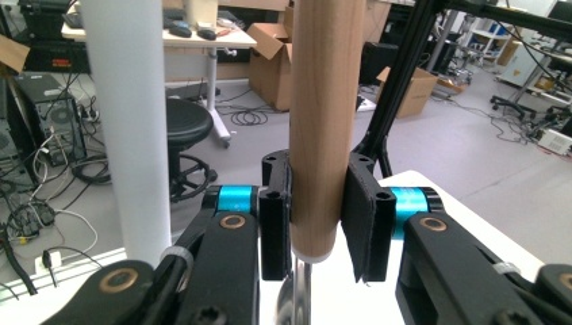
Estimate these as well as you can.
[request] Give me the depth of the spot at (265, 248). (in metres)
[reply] 0.08 m
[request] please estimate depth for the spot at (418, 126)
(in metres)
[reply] 2.67 m
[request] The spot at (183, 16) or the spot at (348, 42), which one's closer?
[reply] The spot at (348, 42)
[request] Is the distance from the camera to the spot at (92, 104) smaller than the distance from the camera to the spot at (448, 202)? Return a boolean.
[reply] False
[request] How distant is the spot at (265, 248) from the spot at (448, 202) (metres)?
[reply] 0.70 m
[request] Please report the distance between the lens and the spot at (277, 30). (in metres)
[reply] 2.32 m
